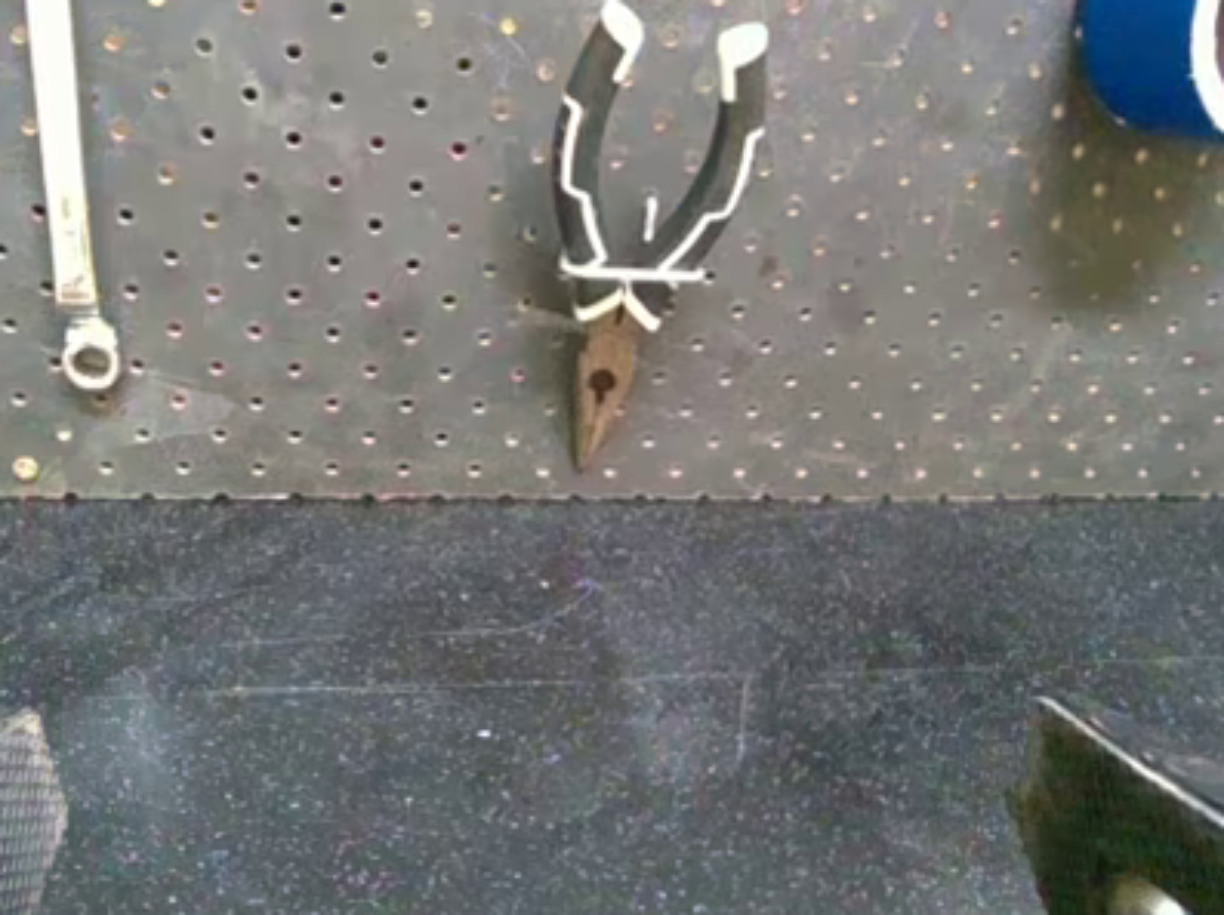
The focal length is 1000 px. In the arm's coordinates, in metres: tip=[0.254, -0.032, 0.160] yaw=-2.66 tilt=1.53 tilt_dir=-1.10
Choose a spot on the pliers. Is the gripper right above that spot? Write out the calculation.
Pliers: pixel (605, 377)
Spot straight below the gripper: below the picture
Gap right in the picture ≈ 0.029 m
Gap up in the picture ≈ 0.250 m
Picture right, in the arm's axes = (cos(yaw), sin(yaw)) = (cos(-2.66), sin(-2.66)) = (-0.886, -0.463)
Picture up, in the arm's axes = (-sin(yaw), cos(yaw)) = (0.463, -0.886)
Move = gap right × picture right + gap up × picture up = 0.029 × (-0.886, -0.463) + 0.250 × (0.463, -0.886) = (0.090, -0.235) m
Target = tip + move = (0.254, -0.032) + (0.090, -0.235) = (0.344, -0.267) m
Distance to move = √(0.090² + (-0.235)²) = 0.252 m
Lined up (within 0.02 m)? 0.252 ≥ 0.02, so no
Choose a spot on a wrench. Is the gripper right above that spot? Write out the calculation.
Wrench: pixel (50, 103)
Spot straight below the gripper: below the picture
Gap right in the picture ≈ -0.150 m
Gap up in the picture ≈ 0.223 m
Picture right, in the arm's axes = (cos(yaw), sin(yaw)) = (cos(-2.66), sin(-2.66)) = (-0.886, -0.463)
Picture up, in the arm's axes = (-sin(yaw), cos(yaw)) = (0.463, -0.886)
Move = gap right × picture right + gap up × picture up = -0.150 × (-0.886, -0.463) + 0.223 × (0.463, -0.886) = (0.236, -0.128) m
Target = tip + move = (0.254, -0.032) + (0.236, -0.128) = (0.490, -0.160) m
Distance to move = √(0.236² + (-0.128)²) = 0.268 m
Lined up (within 0.02 m)? 0.268 ≥ 0.02, so no
